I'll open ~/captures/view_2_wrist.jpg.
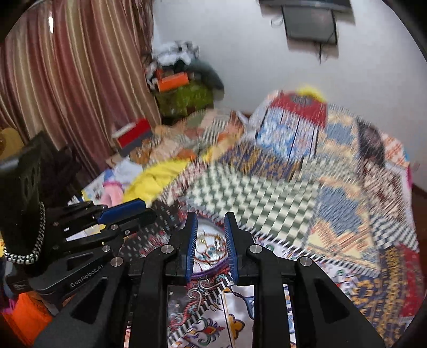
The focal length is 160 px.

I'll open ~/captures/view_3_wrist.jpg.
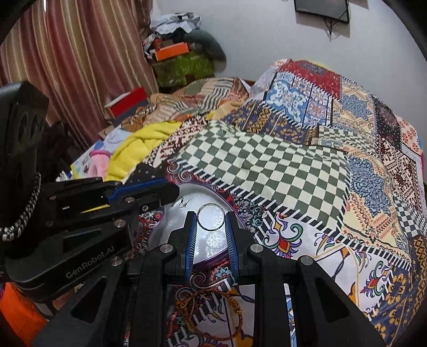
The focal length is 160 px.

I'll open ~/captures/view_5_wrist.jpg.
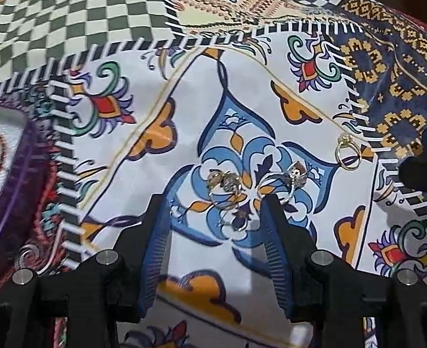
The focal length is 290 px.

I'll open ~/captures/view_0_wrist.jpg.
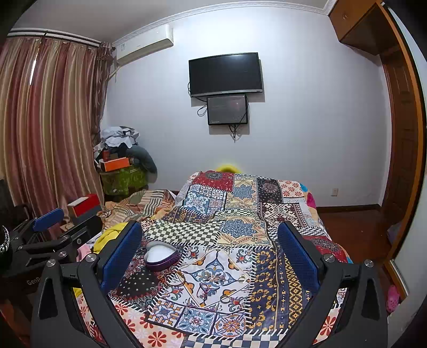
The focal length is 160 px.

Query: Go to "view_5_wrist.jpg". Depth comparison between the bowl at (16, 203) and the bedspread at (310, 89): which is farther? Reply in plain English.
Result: Of the two, the bowl at (16, 203) and the bedspread at (310, 89), the farther is the bedspread.
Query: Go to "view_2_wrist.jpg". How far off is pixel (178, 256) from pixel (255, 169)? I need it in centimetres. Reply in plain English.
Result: A string stretched from pixel (255, 169) to pixel (178, 256) would measure 41.5 centimetres.
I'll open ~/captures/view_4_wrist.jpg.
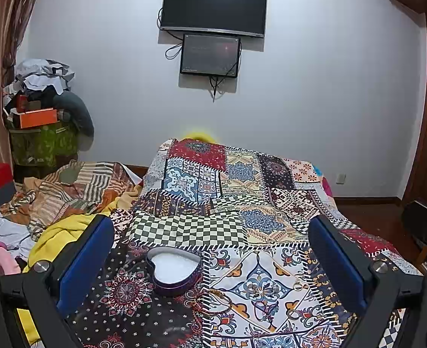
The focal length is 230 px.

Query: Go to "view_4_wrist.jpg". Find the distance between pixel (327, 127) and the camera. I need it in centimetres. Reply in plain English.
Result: The picture puts pixel (327, 127) at a depth of 167.6 centimetres.
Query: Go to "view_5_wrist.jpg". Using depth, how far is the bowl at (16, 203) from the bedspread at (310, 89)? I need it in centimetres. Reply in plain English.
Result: The actual distance between the bowl at (16, 203) and the bedspread at (310, 89) is close to 18.9 centimetres.
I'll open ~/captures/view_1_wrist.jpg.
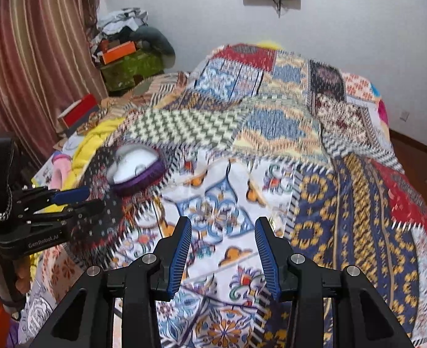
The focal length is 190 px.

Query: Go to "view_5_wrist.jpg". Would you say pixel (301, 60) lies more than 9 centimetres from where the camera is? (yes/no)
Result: Yes.
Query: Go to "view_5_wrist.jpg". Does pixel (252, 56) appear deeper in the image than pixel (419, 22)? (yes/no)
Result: No.
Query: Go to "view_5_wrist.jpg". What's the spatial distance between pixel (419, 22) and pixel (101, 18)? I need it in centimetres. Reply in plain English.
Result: The 3D distance between pixel (419, 22) and pixel (101, 18) comes to 32.2 centimetres.
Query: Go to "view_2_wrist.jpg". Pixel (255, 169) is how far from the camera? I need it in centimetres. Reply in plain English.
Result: The camera is separated from pixel (255, 169) by 45.8 centimetres.
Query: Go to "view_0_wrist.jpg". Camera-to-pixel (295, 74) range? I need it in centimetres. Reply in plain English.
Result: Relative to the camera, pixel (295, 74) sits at a depth of 125.3 centimetres.
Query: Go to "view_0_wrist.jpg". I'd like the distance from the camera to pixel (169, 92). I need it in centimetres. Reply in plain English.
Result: The camera is separated from pixel (169, 92) by 166.0 centimetres.
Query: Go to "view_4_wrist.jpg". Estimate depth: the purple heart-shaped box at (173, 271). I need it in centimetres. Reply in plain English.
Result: Relative to the camera, the purple heart-shaped box at (173, 271) sits at a depth of 38.0 centimetres.
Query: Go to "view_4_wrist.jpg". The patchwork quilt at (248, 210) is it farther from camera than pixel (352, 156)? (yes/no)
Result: No.
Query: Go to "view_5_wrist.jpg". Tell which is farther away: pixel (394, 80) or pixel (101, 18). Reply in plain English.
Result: Between pixel (394, 80) and pixel (101, 18), the one lying at greater depth is pixel (394, 80).
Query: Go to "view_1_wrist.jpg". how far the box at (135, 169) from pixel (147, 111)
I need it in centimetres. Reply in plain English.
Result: Going straight from the box at (135, 169) to pixel (147, 111) covers 20.8 centimetres.
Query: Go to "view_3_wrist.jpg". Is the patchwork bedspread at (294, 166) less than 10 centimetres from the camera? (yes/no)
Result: No.
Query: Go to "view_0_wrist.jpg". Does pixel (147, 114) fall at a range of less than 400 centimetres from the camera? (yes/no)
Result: Yes.
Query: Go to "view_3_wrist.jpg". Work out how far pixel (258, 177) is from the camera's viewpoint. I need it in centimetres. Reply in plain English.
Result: Pixel (258, 177) is at a depth of 20.0 centimetres.
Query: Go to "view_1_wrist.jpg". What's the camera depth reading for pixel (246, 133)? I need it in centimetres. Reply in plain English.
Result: The distance between the camera and pixel (246, 133) comes out to 33.2 centimetres.
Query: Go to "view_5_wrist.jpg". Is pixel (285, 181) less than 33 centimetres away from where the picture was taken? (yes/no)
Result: Yes.
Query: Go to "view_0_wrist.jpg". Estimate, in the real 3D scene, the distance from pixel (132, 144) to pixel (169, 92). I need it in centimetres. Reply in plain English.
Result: In the real scene, pixel (132, 144) and pixel (169, 92) are separated by 72.2 centimetres, point to point.
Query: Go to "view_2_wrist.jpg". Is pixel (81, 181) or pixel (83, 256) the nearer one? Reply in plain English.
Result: In the depth comparison of pixel (81, 181) and pixel (83, 256), the closer one is pixel (83, 256).
